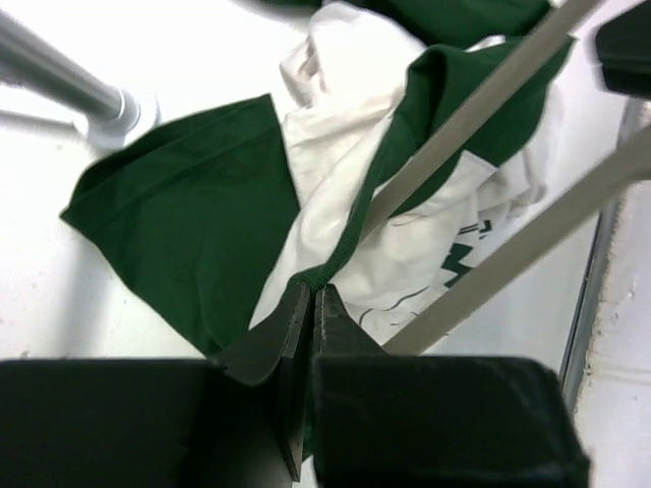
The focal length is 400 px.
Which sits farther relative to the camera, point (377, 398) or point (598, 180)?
point (598, 180)

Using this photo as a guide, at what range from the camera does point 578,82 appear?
337 millimetres

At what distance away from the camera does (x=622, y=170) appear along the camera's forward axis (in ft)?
0.373

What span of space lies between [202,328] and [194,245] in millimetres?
63

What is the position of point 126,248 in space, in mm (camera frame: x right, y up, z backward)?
(-141, 1, -276)

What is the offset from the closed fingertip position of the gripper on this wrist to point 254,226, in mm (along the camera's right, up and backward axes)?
(-47, 33, -136)

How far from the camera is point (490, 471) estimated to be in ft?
0.095

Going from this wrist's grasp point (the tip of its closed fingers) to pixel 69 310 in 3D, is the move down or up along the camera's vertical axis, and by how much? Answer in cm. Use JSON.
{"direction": "down", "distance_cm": 2.9}

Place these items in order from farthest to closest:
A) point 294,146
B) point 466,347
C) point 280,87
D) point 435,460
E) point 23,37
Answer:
point 466,347 → point 280,87 → point 294,146 → point 23,37 → point 435,460

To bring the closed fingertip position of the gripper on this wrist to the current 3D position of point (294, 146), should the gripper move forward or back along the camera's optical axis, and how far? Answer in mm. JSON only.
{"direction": "forward", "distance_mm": 100}

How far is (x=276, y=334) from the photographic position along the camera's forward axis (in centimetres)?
9.4

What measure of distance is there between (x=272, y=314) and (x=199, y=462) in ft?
0.217

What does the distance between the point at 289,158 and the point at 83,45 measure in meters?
0.176

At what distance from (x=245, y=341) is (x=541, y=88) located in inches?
9.20

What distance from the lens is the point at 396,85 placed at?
0.800 feet

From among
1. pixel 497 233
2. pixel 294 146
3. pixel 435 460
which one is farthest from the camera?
pixel 497 233

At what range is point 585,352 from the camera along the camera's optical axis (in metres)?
0.354

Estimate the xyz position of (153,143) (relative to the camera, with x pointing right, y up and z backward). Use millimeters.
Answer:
(-119, 72, -268)

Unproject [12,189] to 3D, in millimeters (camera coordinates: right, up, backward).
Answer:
(-225, 43, -280)

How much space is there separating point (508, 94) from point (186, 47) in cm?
23.8

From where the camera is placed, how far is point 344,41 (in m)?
0.255

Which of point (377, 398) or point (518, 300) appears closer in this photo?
point (377, 398)

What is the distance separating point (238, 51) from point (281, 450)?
0.291 m

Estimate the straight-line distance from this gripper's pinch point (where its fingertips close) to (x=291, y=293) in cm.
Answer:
1.9

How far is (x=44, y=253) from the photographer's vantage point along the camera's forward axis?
28.6 centimetres

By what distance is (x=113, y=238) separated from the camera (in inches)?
10.81

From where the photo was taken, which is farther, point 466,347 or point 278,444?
point 466,347
